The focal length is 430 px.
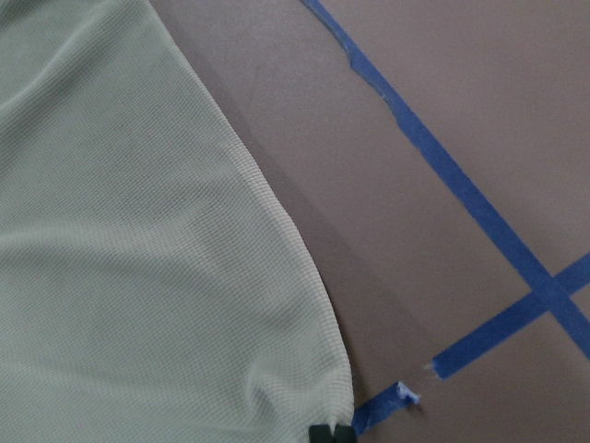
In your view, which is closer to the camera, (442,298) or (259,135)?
(442,298)

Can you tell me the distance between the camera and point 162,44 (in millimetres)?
248

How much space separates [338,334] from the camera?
180 mm

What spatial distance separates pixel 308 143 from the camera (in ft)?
0.715

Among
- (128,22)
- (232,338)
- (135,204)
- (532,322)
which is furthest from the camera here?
(128,22)

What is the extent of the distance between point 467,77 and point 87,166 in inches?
8.31

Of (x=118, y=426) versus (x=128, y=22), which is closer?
(x=118, y=426)

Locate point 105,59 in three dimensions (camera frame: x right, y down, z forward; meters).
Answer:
(-0.115, -0.097, 0.258)

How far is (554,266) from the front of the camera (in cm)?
18.2

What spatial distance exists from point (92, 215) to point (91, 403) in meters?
0.100

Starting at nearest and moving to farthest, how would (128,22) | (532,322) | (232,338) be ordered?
(532,322), (232,338), (128,22)

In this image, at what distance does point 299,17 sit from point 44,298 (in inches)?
8.25

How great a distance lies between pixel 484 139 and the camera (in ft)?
0.649

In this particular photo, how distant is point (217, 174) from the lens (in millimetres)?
222

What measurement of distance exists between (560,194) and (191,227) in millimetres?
174

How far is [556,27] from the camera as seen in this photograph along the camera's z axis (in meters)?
0.199

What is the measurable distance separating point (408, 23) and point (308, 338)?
0.163 metres

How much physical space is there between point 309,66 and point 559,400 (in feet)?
0.628

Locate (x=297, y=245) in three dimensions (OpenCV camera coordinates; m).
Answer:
(0.001, 0.012, 0.200)

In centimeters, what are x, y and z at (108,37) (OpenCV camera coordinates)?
(-11.4, -11.1, 25.8)

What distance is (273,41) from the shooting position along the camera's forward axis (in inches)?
9.17

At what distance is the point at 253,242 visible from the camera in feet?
0.689
